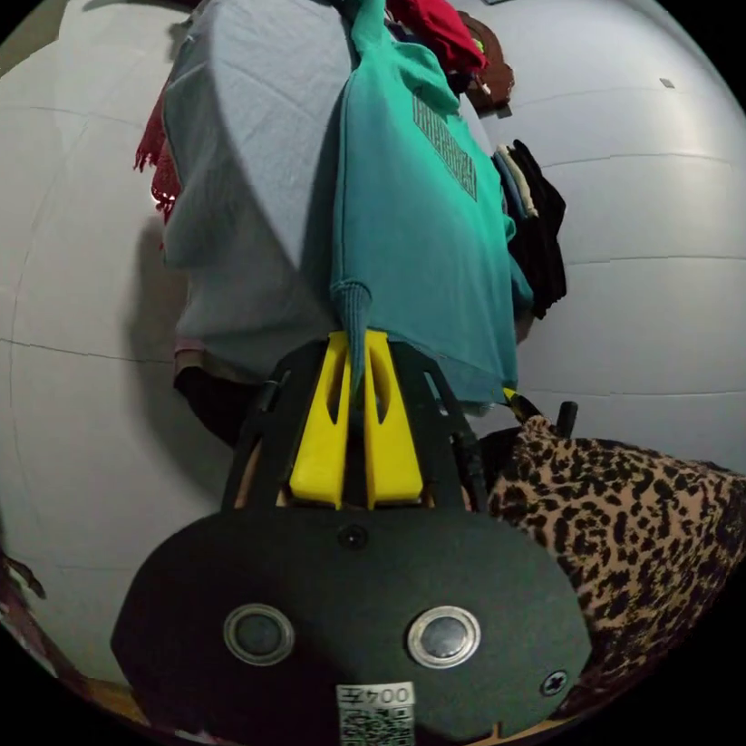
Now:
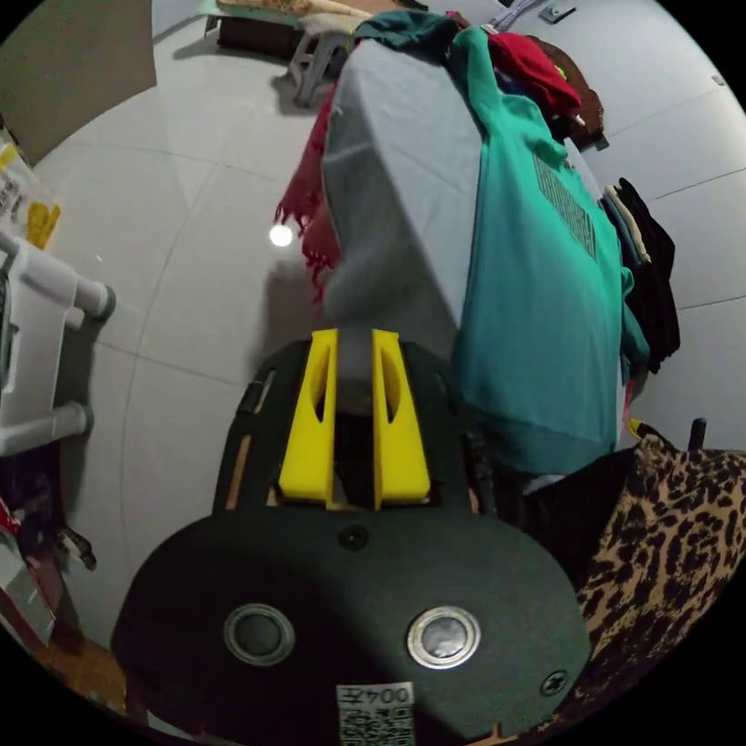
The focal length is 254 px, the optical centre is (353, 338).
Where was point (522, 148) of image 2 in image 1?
[398, 79]
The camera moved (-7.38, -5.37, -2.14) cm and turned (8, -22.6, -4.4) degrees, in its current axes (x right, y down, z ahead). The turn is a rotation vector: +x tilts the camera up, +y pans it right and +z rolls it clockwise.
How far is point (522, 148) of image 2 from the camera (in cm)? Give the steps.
Match in image 1: (398, 79)
Lens distortion: too large to triangulate
Depth ≈ 33.8 cm
